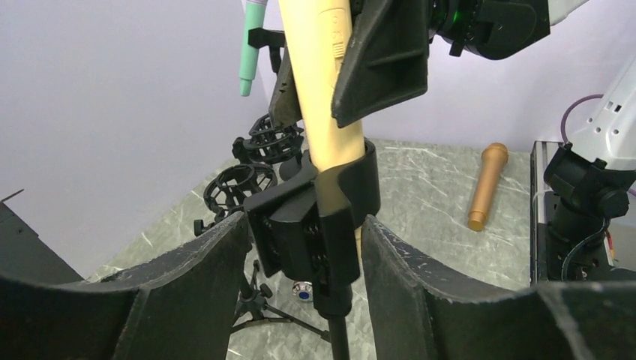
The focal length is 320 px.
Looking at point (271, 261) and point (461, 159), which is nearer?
point (271, 261)

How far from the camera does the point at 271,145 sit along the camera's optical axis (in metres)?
0.484

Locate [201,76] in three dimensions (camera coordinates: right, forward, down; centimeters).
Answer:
(-27.7, 77.2, -25.2)

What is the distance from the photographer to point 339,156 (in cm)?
17.5

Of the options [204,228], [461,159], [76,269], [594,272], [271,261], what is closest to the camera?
[271,261]

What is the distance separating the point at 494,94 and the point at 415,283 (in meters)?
0.746

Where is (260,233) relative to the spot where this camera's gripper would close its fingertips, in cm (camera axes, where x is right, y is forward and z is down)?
(-2.1, 0.4, 0.7)

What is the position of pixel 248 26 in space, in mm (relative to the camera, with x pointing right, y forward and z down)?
(-123, 579, -280)

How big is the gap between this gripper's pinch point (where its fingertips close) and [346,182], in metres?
0.035

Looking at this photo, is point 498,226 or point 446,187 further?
point 446,187

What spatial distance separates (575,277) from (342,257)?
17.94 inches

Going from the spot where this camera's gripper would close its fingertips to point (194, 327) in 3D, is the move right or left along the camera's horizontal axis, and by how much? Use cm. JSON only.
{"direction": "left", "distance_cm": 2.7}

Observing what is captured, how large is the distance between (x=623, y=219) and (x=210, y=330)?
66.1 centimetres

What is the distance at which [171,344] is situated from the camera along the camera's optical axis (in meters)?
0.073

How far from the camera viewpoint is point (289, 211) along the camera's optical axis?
0.147 m

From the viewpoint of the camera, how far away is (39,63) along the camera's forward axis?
502 millimetres

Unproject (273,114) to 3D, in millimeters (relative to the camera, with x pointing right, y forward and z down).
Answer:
(-23, 169, -35)

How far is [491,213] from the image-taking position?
1.853 feet

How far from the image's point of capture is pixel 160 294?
0.067m

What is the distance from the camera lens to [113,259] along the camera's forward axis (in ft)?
2.061

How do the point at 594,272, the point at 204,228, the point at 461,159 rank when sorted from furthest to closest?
the point at 461,159
the point at 594,272
the point at 204,228

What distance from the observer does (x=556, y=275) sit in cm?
44.0

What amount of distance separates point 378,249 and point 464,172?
2.081ft

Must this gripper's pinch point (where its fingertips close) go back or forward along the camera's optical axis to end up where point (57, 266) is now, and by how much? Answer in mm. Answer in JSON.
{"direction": "forward", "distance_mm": 148}

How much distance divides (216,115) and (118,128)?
255mm

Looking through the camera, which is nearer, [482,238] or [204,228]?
[204,228]

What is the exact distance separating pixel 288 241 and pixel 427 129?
743 mm
